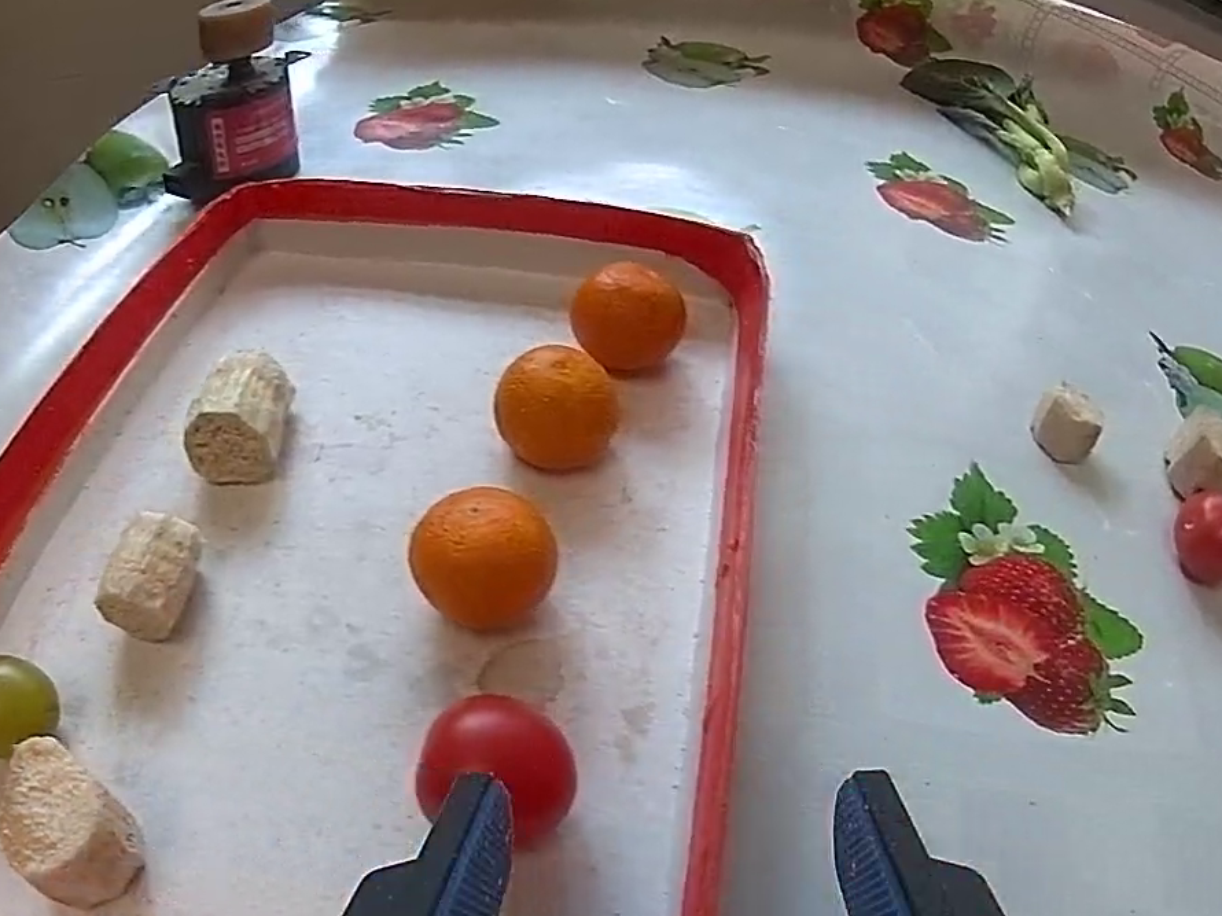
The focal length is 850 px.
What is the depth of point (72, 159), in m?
1.32
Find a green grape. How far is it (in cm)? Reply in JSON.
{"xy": [7, 699], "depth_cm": 15.2}
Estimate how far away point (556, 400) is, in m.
0.22
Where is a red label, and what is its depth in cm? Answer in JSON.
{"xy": [250, 135], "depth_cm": 30.2}
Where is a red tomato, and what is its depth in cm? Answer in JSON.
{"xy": [503, 736], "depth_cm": 16.1}
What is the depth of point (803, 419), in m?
0.27
